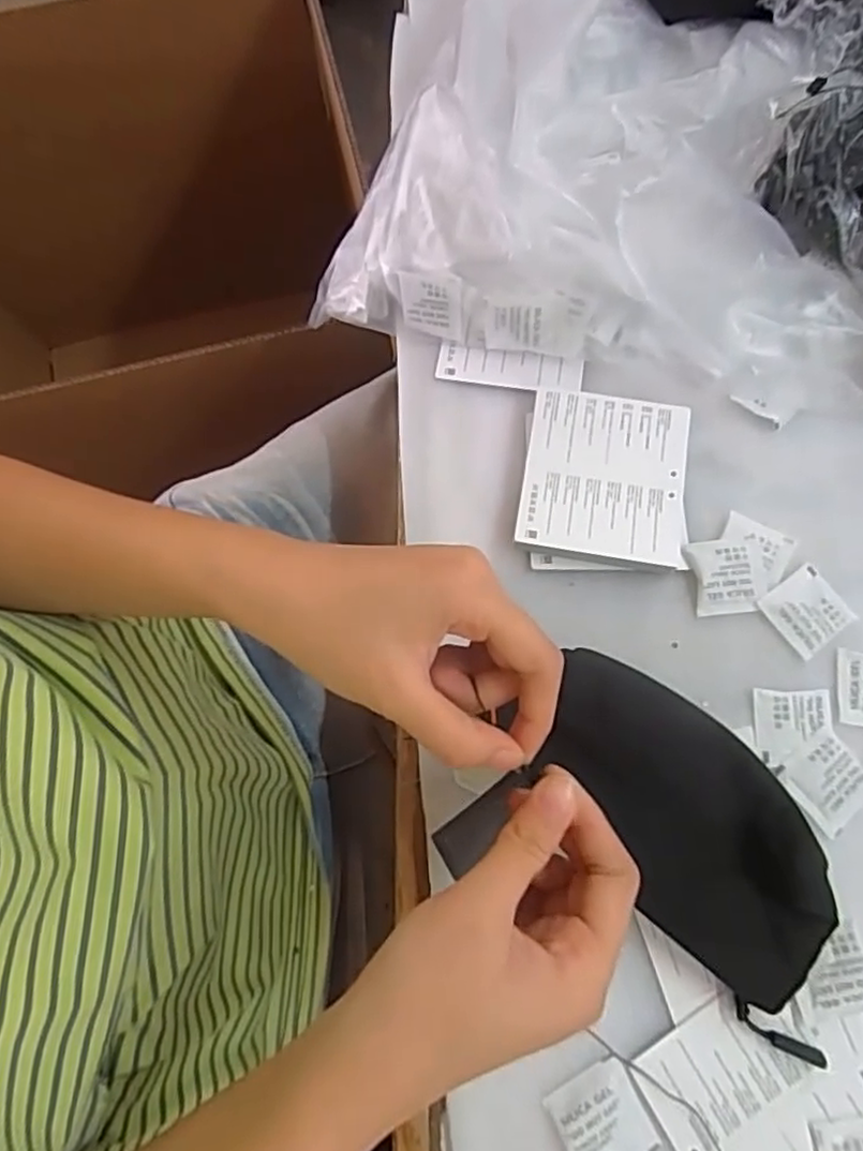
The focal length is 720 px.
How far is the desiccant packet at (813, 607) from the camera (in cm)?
39.1
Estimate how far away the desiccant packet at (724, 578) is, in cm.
39.5
